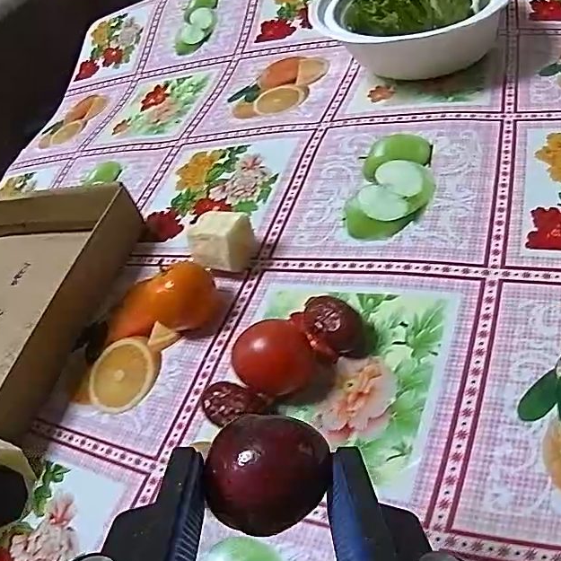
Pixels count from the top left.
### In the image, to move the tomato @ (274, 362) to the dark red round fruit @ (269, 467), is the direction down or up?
down

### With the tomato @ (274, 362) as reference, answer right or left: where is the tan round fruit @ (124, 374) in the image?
left

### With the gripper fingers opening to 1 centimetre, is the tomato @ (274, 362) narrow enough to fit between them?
no

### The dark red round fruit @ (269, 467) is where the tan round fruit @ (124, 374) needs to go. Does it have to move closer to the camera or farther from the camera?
closer

